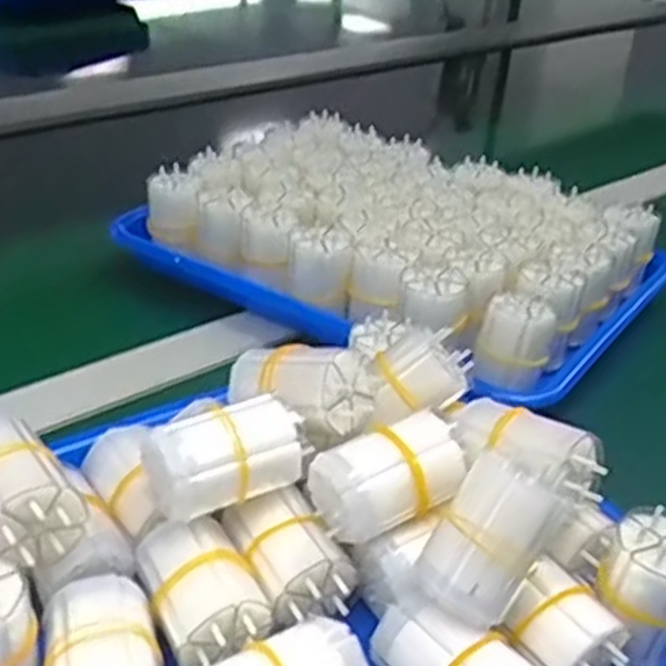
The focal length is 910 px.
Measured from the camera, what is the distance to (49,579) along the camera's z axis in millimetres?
350

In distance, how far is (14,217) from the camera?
1.696m

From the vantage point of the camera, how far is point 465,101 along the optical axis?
7.877 feet

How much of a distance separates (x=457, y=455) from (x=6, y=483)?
0.572ft

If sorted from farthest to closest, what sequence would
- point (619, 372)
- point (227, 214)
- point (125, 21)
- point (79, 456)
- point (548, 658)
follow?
1. point (125, 21)
2. point (619, 372)
3. point (227, 214)
4. point (79, 456)
5. point (548, 658)

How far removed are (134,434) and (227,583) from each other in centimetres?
9.6

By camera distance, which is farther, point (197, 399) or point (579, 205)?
point (579, 205)

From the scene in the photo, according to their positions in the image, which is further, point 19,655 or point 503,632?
point 503,632

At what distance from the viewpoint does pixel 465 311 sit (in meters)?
0.516

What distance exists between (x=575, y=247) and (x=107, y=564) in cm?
34.8

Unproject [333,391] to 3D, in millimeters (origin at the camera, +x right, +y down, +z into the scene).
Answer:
(0, 25, 388)

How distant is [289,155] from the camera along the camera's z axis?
0.679 metres

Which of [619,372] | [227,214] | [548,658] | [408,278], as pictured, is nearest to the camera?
[548,658]

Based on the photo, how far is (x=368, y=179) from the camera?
641 millimetres

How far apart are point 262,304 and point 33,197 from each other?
4.030 feet

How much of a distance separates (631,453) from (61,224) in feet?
3.595

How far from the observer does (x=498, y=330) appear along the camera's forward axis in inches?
19.19

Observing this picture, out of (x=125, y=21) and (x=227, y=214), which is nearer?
(x=227, y=214)

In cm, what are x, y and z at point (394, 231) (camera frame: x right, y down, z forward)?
(3.8, -6.3, 56.5)

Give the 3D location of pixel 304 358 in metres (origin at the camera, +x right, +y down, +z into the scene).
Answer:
(-0.012, 0.011, 0.395)

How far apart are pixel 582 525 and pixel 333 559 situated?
11.1 cm

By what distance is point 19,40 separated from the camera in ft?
4.543

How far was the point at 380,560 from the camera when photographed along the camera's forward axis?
0.361 metres
